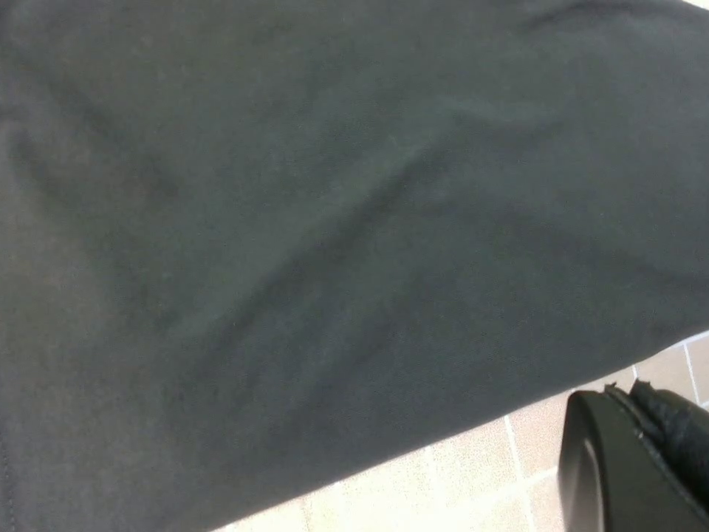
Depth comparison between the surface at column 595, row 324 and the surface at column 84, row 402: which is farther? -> the surface at column 595, row 324
